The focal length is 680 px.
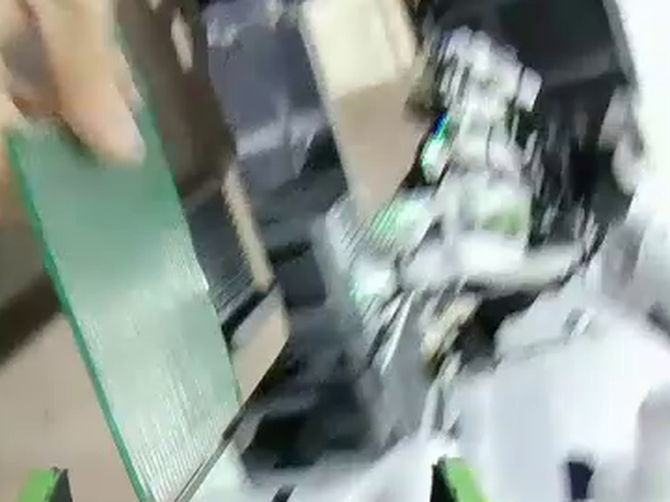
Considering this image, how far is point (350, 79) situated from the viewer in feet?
5.757

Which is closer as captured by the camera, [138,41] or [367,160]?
[138,41]

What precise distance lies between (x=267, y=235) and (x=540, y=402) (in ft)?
3.627

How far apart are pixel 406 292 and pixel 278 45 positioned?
6.259 ft

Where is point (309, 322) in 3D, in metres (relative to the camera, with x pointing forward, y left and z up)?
(2.011, 0.074, -0.215)

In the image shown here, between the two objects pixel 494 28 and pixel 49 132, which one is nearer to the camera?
pixel 49 132

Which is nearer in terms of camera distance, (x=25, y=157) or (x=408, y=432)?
(x=25, y=157)

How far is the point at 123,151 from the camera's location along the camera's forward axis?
0.209 meters

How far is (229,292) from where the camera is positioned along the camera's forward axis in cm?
91.4

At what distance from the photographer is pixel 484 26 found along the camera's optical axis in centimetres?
540.2

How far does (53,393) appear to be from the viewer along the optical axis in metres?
0.584

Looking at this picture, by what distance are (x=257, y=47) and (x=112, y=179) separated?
3.373m

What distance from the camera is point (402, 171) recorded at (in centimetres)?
233.3

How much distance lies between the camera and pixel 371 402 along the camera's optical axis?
78.94 inches

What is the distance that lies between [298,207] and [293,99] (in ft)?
4.847

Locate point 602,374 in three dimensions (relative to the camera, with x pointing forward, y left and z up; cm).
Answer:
(353.8, -151.1, -67.7)

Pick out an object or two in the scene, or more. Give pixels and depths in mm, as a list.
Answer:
- blurred green slab [131,298]: 222 mm

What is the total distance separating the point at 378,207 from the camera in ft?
6.358
